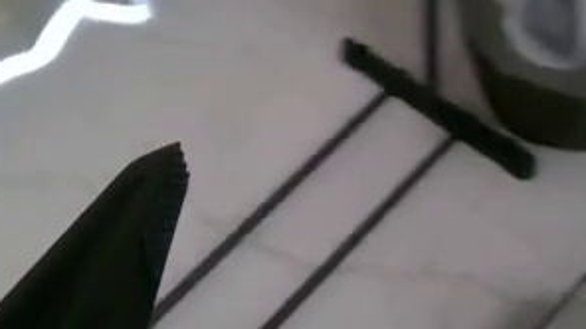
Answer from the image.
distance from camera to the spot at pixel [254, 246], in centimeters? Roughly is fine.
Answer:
99 cm
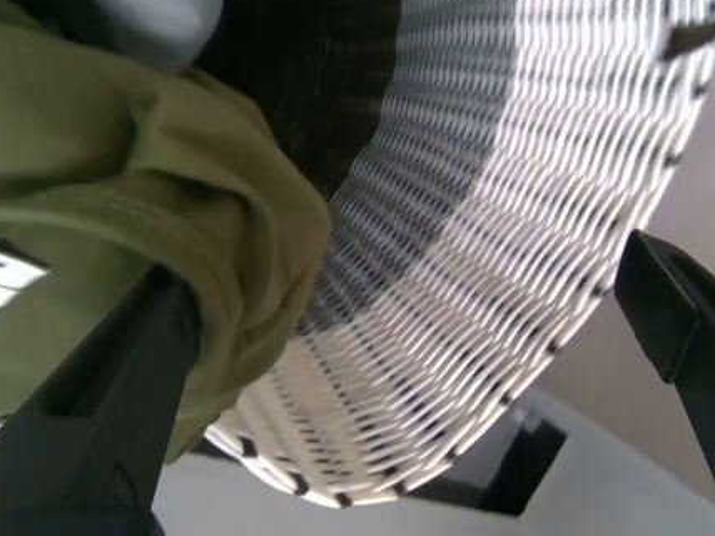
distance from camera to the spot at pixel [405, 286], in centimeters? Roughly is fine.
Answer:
40 cm
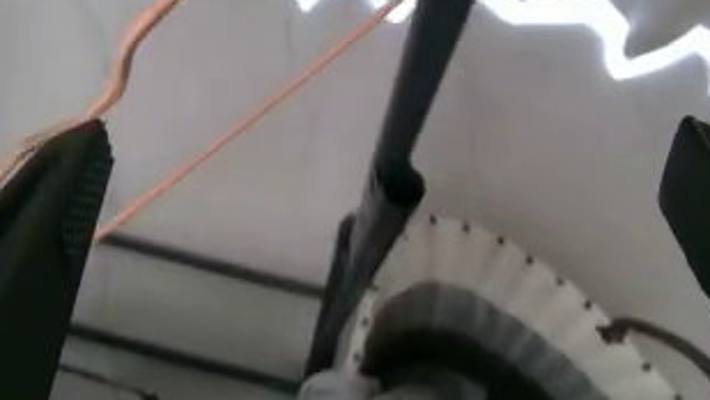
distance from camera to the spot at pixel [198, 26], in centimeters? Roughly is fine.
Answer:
123 cm
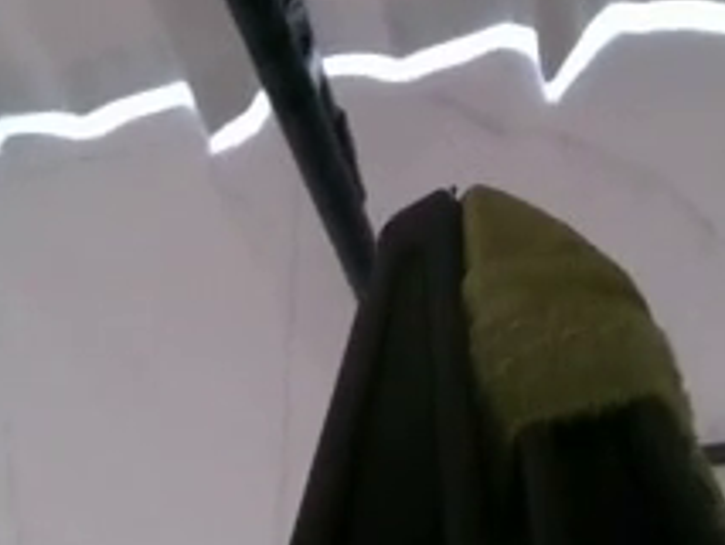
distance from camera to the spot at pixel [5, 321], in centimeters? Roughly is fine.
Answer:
125 cm
